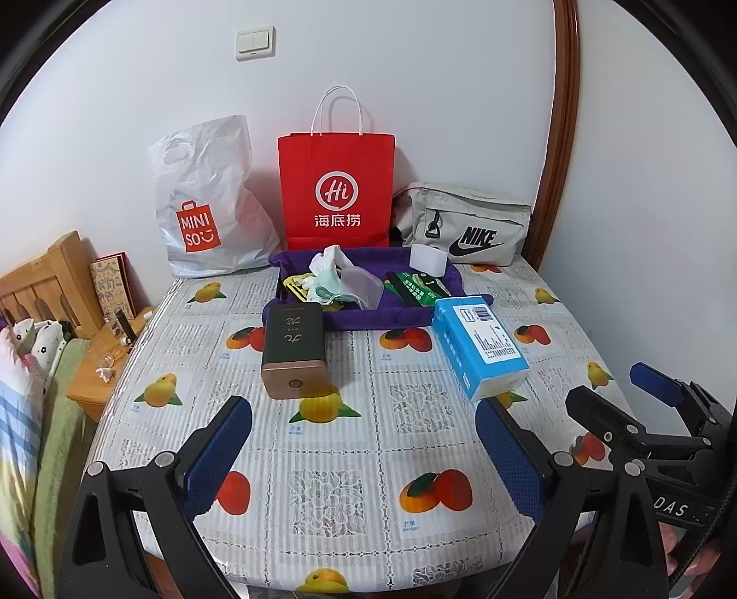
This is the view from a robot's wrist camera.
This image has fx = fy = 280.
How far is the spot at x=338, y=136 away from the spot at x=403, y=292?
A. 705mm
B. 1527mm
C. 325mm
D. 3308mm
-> C
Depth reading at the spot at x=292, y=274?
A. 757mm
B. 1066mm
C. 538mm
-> C
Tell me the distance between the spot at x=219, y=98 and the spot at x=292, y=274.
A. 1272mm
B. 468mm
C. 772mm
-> B
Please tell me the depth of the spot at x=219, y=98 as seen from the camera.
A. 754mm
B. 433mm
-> B
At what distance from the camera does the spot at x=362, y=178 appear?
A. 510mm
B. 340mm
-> A
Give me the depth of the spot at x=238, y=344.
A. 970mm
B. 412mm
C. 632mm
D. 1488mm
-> B
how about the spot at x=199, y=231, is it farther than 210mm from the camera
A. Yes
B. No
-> A
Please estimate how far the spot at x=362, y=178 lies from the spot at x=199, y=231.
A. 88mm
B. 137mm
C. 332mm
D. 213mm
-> C
